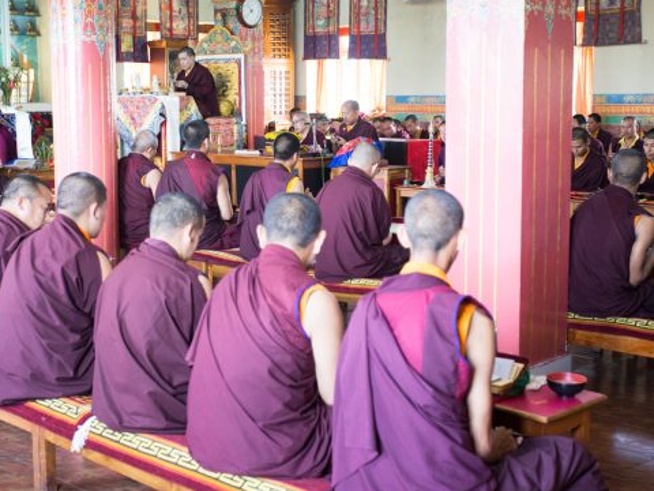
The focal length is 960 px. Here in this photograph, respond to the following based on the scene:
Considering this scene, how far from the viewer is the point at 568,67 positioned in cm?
461

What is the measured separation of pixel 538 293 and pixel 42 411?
2.31m

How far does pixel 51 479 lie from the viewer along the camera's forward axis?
3785 millimetres

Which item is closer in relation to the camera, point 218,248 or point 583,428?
point 583,428

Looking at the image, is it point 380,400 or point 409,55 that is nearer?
point 380,400

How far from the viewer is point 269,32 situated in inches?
683

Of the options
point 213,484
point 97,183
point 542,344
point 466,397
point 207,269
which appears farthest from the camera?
point 207,269

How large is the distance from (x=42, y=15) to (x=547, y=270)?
11336mm

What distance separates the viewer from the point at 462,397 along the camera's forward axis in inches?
101

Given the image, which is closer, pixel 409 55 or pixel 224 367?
pixel 224 367

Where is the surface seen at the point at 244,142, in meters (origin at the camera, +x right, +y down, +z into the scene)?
(-1.01, -1.27, 11.75)

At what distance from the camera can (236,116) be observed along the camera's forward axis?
11.6 meters

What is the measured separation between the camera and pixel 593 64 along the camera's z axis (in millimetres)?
13793

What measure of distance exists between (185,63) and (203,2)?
309 inches

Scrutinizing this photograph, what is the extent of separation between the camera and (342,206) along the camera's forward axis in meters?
5.96

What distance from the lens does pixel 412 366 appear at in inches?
99.8

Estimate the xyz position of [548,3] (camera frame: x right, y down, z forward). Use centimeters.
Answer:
(101, -110, 442)

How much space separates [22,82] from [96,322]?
10.8 m

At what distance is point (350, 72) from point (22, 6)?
19.4 feet

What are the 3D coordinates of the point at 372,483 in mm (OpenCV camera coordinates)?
(126, 659, 2678)

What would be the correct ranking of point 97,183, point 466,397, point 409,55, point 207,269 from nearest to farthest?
point 466,397 → point 97,183 → point 207,269 → point 409,55

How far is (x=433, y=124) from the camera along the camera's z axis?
1249 centimetres

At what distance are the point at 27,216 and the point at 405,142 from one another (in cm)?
539
